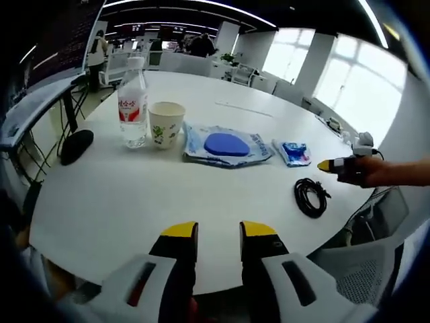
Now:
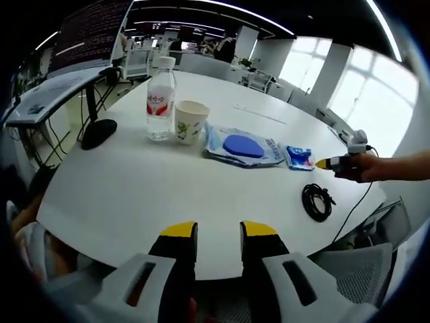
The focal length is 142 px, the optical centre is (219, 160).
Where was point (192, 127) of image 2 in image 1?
[168, 130]
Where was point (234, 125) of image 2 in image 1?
[217, 123]
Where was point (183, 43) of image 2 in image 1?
[163, 42]
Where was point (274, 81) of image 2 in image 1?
[257, 73]
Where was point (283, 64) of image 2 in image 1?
[266, 57]
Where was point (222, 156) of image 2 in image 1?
[203, 158]
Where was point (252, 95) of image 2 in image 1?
[235, 89]
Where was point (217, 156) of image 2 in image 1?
[197, 159]
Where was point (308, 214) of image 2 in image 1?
[301, 211]
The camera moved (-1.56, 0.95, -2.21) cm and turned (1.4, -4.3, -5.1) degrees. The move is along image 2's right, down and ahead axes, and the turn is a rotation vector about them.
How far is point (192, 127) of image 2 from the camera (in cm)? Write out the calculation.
In image 1: (168, 130)
Lens distortion: small
Without the rotation = (168, 130) rotated by (-1.4, 4.3, 5.1) degrees = (183, 130)
Parallax in x = 183 - 192 = -9 px, too small to triangulate
Depth: about 27.3 cm
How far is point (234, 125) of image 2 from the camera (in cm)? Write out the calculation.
In image 1: (217, 123)
Lens distortion: small
Without the rotation = (217, 123) rotated by (-1.4, 4.3, 5.1) degrees = (231, 127)
Parallax in x = 231 - 234 = -3 px, too small to triangulate
Depth: about 44.7 cm
